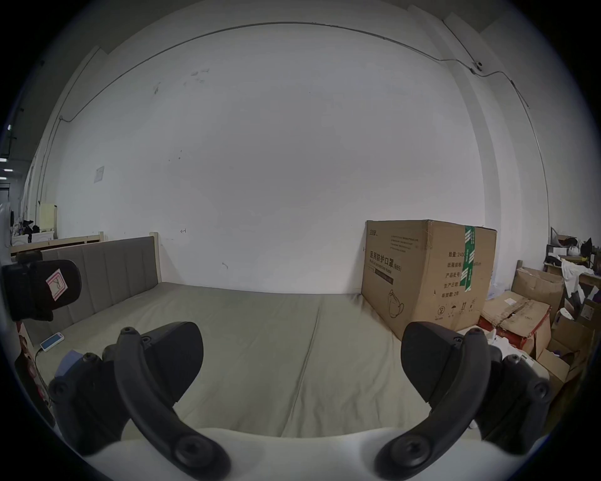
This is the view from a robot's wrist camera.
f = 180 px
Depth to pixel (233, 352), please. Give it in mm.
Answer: 516 millimeters.
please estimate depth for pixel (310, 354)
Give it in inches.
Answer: I'd estimate 21.4 inches.
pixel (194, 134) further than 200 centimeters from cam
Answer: No
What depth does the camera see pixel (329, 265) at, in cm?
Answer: It's 113.4 centimeters away.
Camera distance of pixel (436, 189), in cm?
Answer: Its depth is about 106.9 centimeters.
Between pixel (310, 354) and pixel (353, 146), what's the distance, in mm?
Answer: Straight line: 1196 millimeters.
